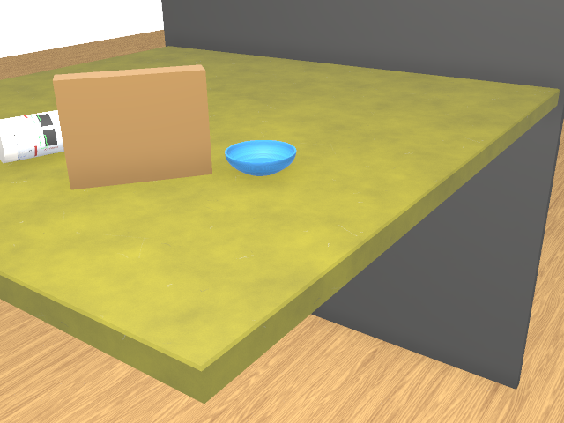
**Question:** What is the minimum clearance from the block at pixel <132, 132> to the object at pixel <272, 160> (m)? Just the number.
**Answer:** 0.015

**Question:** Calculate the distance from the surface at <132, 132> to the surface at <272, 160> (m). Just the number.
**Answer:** 0.164

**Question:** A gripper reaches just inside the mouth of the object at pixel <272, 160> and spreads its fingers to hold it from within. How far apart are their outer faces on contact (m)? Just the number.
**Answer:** 0.077

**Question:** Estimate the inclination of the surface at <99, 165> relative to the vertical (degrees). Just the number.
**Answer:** 0

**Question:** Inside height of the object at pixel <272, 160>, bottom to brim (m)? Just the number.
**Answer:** 0.018

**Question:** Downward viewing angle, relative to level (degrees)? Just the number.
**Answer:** 24

